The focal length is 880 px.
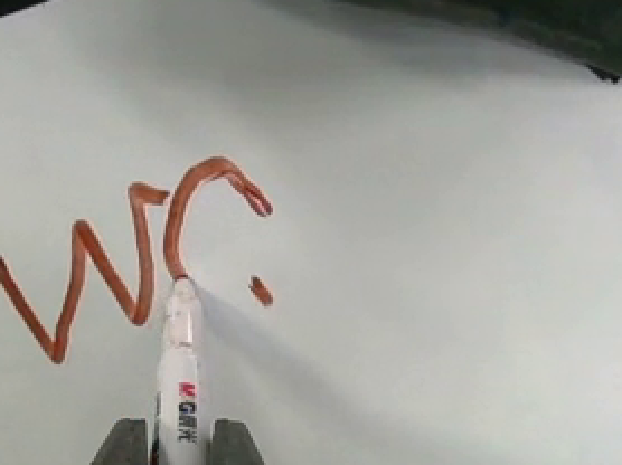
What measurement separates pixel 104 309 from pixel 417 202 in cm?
6.8

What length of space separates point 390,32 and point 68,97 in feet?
0.21

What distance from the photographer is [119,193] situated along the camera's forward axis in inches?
6.97

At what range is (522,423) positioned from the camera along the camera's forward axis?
183 millimetres

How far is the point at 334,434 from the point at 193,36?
0.283 feet

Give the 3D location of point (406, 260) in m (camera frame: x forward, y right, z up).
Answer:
(0.177, 0.018, -0.006)

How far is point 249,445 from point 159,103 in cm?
7.5

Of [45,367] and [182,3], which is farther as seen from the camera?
[45,367]

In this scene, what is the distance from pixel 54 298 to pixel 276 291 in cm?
4.8

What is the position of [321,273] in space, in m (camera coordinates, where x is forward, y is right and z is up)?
(0.178, 0.002, -0.009)

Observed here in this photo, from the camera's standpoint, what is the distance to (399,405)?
0.18 meters

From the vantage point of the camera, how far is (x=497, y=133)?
0.560ft

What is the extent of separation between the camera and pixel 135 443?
0.406 feet

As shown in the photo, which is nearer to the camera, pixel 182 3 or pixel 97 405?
pixel 182 3

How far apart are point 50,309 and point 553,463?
0.365ft

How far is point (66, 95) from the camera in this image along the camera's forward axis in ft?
0.57

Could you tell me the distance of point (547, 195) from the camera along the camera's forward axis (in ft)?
0.57

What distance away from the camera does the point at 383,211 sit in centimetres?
17.5

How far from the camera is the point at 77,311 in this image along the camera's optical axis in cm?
18.4

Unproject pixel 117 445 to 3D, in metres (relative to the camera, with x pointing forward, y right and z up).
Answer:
(0.123, -0.028, -0.031)
